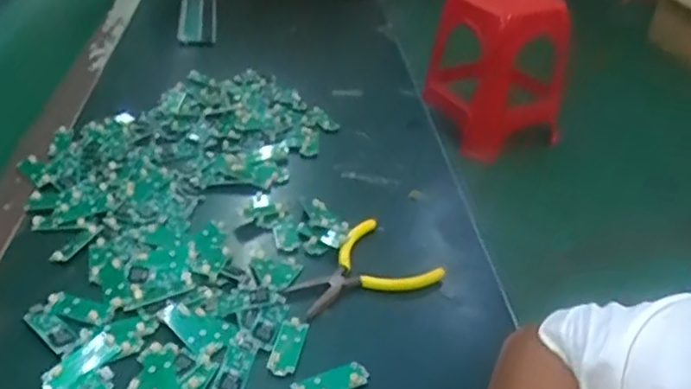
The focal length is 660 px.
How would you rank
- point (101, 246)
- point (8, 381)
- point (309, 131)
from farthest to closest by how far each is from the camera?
point (309, 131) > point (101, 246) > point (8, 381)

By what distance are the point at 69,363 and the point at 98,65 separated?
0.494 m

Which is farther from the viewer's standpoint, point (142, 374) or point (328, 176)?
point (328, 176)

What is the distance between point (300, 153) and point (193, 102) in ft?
0.483

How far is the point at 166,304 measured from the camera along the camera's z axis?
0.478 metres

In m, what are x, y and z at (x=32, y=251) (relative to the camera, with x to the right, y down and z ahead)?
(-0.249, 0.045, 0.525)

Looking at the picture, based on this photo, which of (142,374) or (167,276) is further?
(167,276)

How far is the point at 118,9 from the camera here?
3.182ft

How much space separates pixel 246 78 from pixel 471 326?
1.446 feet

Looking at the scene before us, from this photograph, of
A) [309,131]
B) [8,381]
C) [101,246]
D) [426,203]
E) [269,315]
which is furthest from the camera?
[309,131]

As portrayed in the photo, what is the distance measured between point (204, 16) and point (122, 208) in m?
0.481

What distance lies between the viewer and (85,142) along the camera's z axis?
0.643m

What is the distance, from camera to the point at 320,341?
474mm

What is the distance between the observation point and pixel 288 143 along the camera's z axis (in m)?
0.687

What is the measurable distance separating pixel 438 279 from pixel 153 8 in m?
0.923

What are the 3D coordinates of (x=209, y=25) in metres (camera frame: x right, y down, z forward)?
(-0.195, -0.243, 0.948)

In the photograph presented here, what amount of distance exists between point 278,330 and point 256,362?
0.033 meters

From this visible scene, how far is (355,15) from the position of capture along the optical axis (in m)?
1.028

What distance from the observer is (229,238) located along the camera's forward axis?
0.565 metres

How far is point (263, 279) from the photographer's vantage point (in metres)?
0.504

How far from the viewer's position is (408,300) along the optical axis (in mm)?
522

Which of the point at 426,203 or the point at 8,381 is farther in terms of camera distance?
the point at 426,203

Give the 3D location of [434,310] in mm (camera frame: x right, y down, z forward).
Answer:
(69, 90, 513)
